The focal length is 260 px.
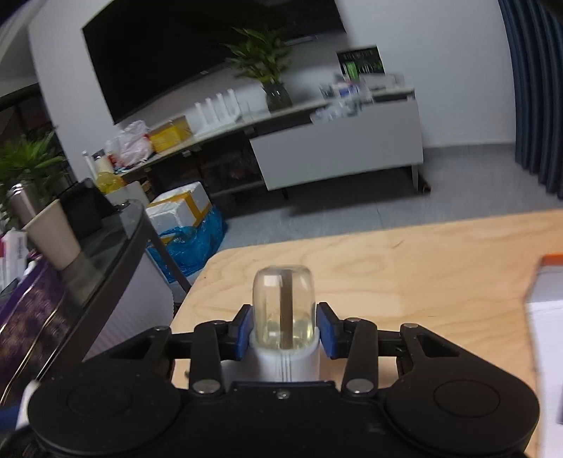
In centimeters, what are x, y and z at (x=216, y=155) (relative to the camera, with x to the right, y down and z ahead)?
(-29.4, -40.7, 108.7)

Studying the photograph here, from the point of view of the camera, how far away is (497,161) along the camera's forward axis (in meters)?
1.033

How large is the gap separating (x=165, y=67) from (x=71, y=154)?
1.161 m

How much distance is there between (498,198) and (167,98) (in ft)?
5.665

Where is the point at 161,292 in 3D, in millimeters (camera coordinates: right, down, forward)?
(-248, 92, 489)

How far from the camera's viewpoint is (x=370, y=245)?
0.262m

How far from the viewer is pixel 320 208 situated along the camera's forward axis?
44.40 inches

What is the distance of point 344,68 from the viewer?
0.963m

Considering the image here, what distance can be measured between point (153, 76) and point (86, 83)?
2.156ft

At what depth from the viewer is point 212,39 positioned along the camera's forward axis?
943 millimetres

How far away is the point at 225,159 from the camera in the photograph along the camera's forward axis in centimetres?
108.4

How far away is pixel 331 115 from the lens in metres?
0.804

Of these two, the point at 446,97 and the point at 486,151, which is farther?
the point at 486,151

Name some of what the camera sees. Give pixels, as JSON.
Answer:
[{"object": "clear dome", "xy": [283, 307]}]

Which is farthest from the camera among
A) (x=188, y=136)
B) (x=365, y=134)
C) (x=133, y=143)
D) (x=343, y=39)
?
(x=188, y=136)

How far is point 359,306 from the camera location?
0.675 ft

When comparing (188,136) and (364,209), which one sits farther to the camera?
(188,136)

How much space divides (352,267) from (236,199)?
122.1 cm
